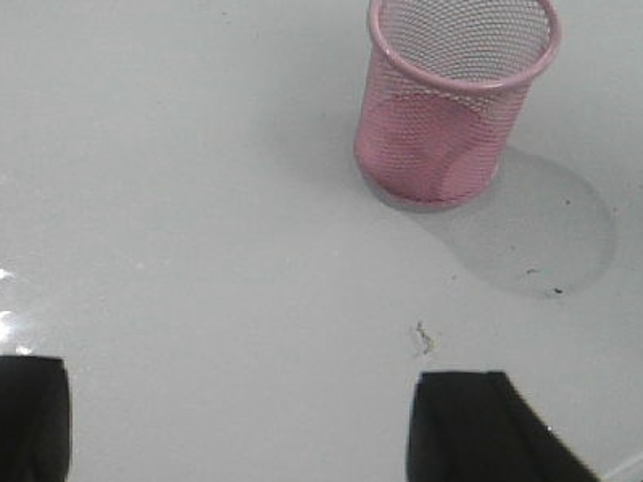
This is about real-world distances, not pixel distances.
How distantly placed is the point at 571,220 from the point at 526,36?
10.6cm

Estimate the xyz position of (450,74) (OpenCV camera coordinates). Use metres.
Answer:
(0.069, -0.090, 0.437)

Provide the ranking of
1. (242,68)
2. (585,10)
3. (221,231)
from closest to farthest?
(221,231) → (242,68) → (585,10)

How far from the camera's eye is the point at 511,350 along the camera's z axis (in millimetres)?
398

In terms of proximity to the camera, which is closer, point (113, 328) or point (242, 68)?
point (113, 328)

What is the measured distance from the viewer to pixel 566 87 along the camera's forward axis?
494mm

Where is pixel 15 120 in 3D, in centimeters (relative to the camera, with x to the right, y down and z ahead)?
(-18.1, -7.2, 45.4)

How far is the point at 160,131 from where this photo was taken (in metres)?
0.456

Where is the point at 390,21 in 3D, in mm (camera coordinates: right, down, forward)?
(34, -110, 402)

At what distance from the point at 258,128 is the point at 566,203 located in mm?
176

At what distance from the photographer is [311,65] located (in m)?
0.491

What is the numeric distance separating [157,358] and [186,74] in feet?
0.619

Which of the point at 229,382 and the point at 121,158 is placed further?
the point at 121,158

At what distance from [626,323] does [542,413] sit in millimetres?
69

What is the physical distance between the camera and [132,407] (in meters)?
0.368

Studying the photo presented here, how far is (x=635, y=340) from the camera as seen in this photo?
40.6 cm

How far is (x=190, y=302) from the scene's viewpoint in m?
0.399

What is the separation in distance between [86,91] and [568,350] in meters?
0.307

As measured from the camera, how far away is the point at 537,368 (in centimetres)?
39.4

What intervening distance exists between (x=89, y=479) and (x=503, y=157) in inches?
11.09

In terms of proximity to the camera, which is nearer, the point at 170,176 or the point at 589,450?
the point at 589,450

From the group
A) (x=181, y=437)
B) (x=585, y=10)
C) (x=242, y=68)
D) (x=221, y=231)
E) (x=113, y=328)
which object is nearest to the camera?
(x=181, y=437)

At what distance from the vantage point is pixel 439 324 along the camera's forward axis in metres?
0.402
